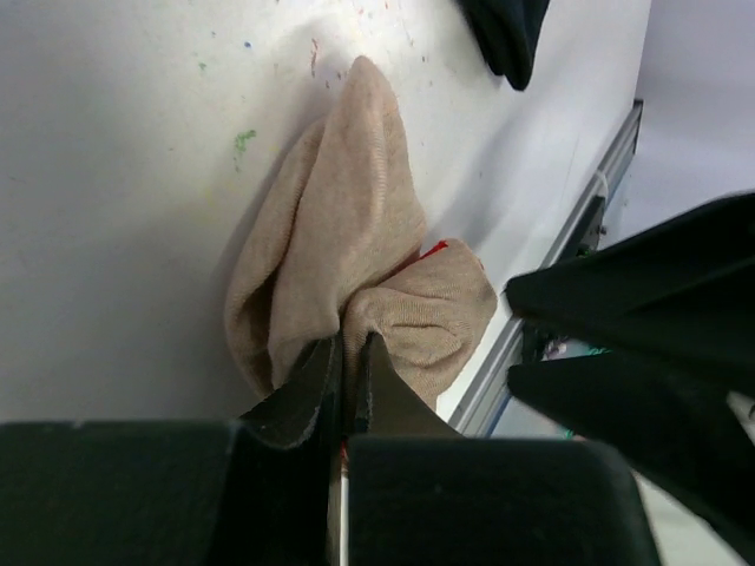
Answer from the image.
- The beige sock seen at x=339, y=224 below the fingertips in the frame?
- no
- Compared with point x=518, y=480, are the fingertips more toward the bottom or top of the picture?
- top
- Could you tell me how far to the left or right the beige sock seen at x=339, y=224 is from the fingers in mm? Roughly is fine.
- left by 3 mm
